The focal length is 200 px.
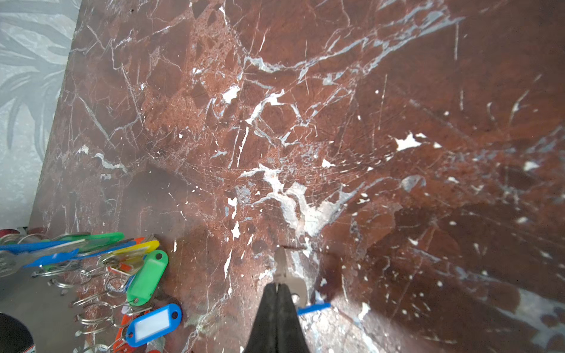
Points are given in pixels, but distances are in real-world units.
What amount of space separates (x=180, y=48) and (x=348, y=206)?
266 mm

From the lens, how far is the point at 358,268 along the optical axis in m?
0.129

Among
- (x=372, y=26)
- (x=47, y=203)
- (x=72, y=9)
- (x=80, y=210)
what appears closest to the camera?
(x=372, y=26)

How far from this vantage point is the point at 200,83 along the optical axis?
0.221 metres

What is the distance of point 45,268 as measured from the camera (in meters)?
0.138

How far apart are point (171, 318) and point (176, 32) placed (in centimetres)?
31.2

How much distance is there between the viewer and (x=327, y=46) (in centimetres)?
15.8

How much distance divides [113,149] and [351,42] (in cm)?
34.7

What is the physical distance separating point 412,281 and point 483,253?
3.6 cm

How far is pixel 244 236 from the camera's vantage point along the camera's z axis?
17.0 centimetres

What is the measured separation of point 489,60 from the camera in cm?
11.5

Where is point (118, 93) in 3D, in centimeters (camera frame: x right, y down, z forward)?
(-26.4, -12.5, 31.2)

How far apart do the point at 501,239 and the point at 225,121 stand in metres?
0.205

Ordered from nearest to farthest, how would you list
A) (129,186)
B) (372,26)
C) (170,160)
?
(372,26)
(170,160)
(129,186)

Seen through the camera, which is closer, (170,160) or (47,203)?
(170,160)

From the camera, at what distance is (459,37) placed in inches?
4.80

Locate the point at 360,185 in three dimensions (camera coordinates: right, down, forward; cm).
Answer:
(5.1, 0.6, 13.5)

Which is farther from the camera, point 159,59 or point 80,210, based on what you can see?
point 80,210

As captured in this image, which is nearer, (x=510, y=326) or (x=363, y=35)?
(x=510, y=326)

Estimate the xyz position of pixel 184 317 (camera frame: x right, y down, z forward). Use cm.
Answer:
(-9.5, 12.8, 19.0)

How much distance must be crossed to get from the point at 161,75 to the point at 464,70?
0.307 m

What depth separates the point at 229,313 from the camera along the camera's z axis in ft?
0.551

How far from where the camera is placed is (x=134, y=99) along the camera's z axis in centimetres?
28.6
